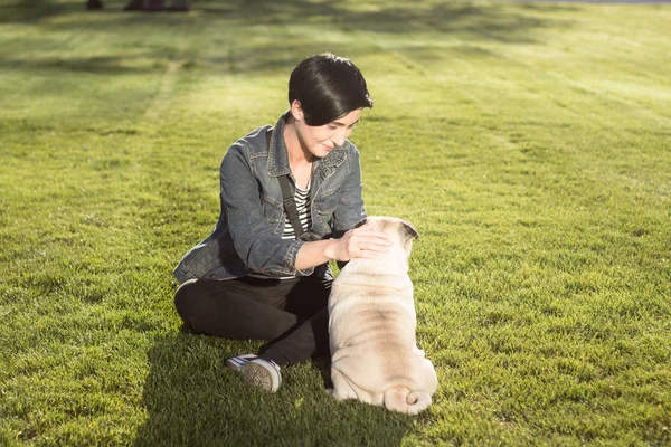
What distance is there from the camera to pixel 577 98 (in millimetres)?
13695

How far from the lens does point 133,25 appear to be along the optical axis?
2764 centimetres

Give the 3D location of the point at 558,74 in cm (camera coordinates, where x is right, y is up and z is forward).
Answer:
(544, 364, 1711)

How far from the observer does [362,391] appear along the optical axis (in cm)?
347

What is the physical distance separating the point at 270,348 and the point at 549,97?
11.5 metres

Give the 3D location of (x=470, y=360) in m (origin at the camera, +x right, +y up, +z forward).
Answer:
(0.79, -0.80, 4.09)

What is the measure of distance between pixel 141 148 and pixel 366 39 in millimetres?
15266

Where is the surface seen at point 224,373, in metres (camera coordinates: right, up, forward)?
(-0.62, -0.83, 3.89)

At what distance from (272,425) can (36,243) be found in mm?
3623

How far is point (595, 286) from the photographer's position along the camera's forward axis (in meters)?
5.12

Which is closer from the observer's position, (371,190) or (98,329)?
(98,329)

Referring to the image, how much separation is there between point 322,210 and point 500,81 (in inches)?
512

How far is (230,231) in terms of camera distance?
12.9ft

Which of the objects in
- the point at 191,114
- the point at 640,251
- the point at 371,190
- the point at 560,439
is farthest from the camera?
the point at 191,114

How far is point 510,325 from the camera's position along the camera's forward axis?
14.8 ft

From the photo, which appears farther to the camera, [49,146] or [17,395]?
[49,146]

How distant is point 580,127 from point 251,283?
26.9 ft

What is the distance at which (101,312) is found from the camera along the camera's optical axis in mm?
4703

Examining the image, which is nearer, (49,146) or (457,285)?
(457,285)

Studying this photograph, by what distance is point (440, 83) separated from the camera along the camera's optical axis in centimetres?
1602

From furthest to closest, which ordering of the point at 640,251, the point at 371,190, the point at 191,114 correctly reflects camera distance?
the point at 191,114 → the point at 371,190 → the point at 640,251

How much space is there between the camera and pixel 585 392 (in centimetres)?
372

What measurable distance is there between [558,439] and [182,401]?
6.17 ft
